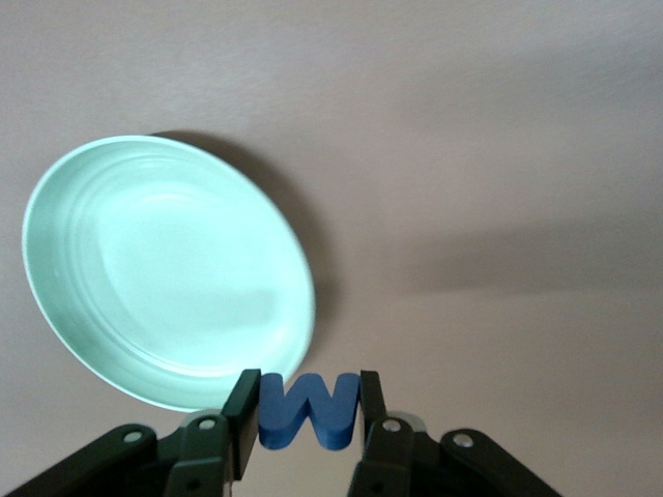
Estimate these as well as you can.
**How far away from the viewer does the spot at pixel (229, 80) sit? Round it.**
23 cm

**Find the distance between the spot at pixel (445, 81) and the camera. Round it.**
21 cm

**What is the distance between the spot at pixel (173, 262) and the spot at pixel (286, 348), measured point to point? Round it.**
10 cm

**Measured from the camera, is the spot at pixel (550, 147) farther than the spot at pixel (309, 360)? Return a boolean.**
false

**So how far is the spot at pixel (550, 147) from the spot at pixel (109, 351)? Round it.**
33 cm

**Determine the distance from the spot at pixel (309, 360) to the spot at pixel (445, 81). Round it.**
21 cm

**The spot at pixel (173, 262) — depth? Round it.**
28 cm

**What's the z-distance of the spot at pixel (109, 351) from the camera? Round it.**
30 cm

